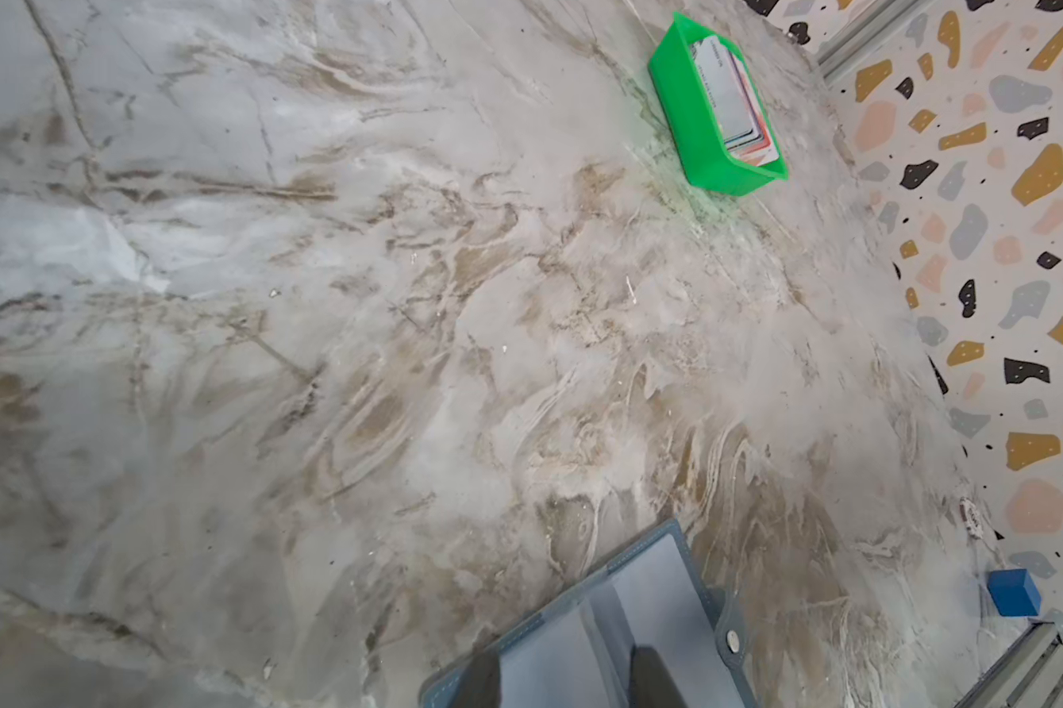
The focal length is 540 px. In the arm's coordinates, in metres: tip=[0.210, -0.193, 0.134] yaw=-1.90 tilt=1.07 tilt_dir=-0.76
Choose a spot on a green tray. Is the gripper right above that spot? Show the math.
Green tray: at (714, 169)
Going straight down, the gripper lands at: (349, 667)
Error right in the image ≈ 0.210 m
Error up in the image ≈ 0.318 m
Image right, in the arm's axes = (cos(yaw), sin(yaw)) = (cos(-1.90), sin(-1.90)) = (-0.323, -0.946)
Image up, in the arm's axes = (-sin(yaw), cos(yaw)) = (0.946, -0.323)
Move = error right × image right + error up × image up = 0.210 × (-0.323, -0.946) + 0.318 × (0.946, -0.323) = (0.233, -0.301) m
Goal = tip + move = (0.210, -0.193) + (0.233, -0.301) = (0.443, -0.494) m
Distance to move = √(0.233² + (-0.301)²) = 0.381 m
Lined up (within 0.02 m)? 0.381 ≥ 0.02, so no
